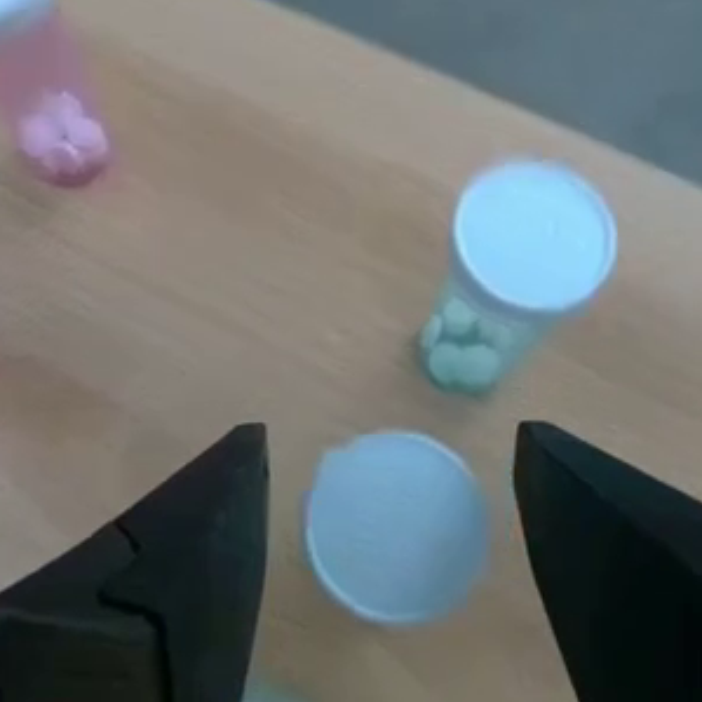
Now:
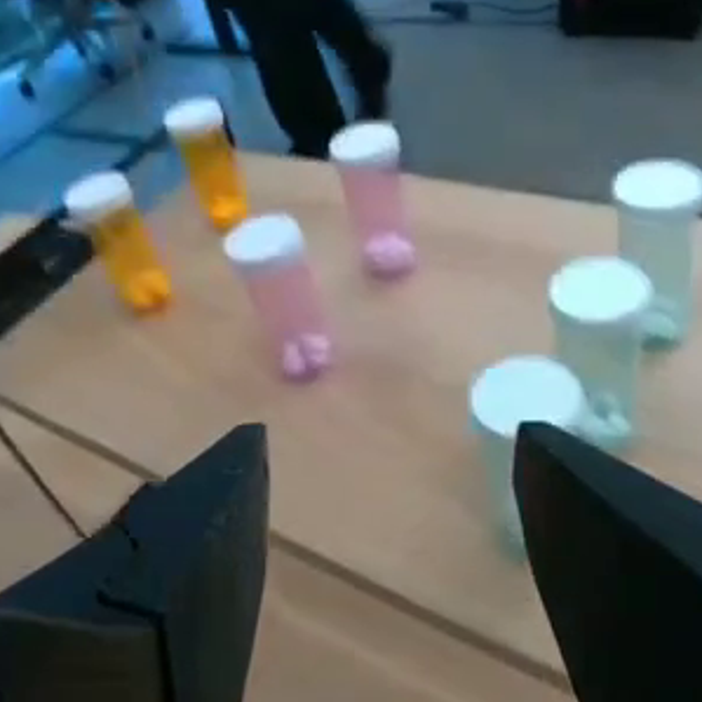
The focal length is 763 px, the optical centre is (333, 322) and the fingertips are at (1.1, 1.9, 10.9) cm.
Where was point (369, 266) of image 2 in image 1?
[30, 170]
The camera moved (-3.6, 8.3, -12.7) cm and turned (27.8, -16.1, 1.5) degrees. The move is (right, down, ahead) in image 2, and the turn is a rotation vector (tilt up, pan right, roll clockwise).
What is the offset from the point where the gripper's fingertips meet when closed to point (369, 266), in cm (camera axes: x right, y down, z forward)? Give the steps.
In image 1: (30, 170)
Lens distortion: small
Without the rotation = (30, 170) rotated by (-27.8, 16.1, -1.5) degrees = (259, 554)
Shift in y = 554 − 266 = 288 px
Pixels from centre = 554 − 322 = 232 px
Depth = (focal length × move down − pixels from centre × move ahead) ÷ shift = (763 × 8.3 − 232 × (-12.7)) ÷ 288 = (6332.9 − (-2946.4)) ÷ 288 = 9279.3 ÷ 288 = 32.2 cm
Right of the camera = (x − centre x) × depth ÷ focal length = (369 − 333) × 32.2 ÷ 763 = 1.5 cm
Down from the camera = (y − centre y) × depth ÷ focal length = (266 − 322) × 32.2 ÷ 763 = -2.4 cm
From the fingertips = (right, down, depth) − fingertips = (1.5, -2.4, 32.2) − (1.1, 1.9, 10.9) = (0.4, -4.3, 21.3) cm
Between the fingers? no
